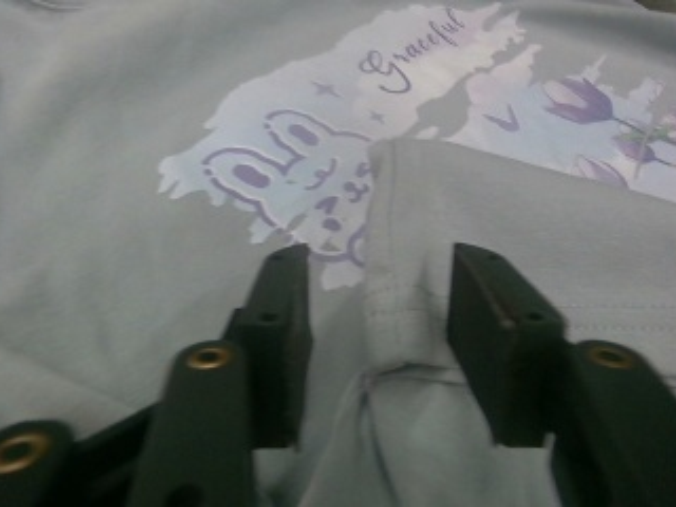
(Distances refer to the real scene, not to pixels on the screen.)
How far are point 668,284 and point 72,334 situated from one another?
16.2 cm

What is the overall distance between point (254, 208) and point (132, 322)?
52 millimetres

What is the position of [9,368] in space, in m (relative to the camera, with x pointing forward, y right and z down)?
(0.090, -0.065, 0.023)

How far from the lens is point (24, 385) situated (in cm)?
8.8

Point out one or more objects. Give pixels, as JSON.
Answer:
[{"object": "hemmed sleeve", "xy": [417, 307]}]

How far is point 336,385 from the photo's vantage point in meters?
0.098

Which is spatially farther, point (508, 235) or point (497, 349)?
point (508, 235)

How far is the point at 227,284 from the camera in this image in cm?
13.0

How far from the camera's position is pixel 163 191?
148mm

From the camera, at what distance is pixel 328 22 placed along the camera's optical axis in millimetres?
223

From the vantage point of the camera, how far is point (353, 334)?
116mm

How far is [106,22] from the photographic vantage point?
0.193m

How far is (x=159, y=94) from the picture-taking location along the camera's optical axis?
176 millimetres

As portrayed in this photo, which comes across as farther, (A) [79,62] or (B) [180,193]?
(A) [79,62]

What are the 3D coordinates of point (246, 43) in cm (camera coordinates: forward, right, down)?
(20.3, -4.1, -9.3)

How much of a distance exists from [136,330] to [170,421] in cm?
6.8

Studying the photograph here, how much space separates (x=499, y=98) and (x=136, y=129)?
0.151 metres

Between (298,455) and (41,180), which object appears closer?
(298,455)
